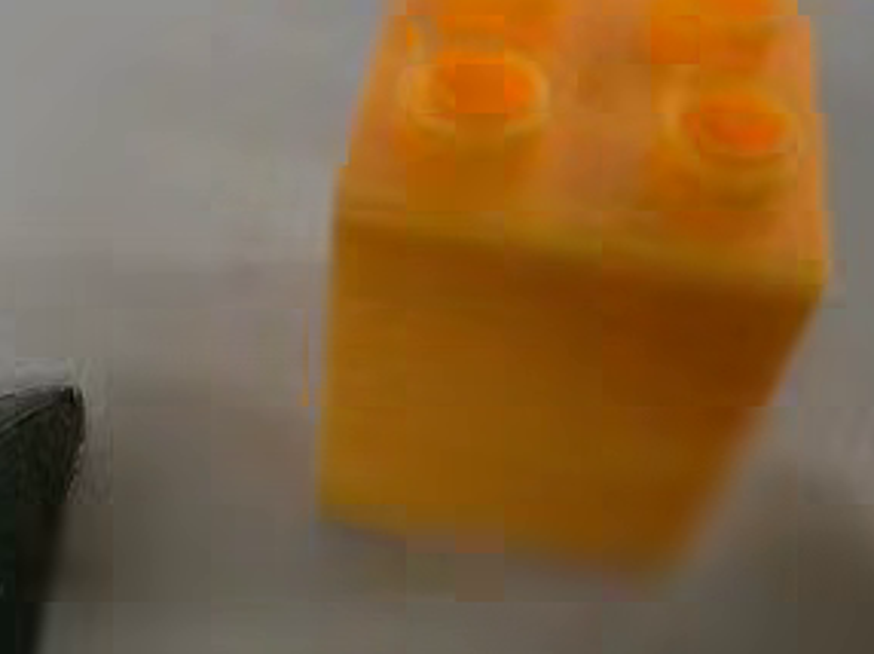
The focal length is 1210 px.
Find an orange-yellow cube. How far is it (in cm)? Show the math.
Location: (579, 221)
Endpoints: (336, 197), (825, 276)
Span in the image = √((825 − 336)² + (276 − 197)²) = 495 px
True span ≈ 3.2 cm
Depth = focal length × true span ÷ span in the image = 1210 × 3.2 ÷ 495 = 7.8 cm
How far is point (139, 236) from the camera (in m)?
0.117
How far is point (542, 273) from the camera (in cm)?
8.1
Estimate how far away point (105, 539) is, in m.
0.098
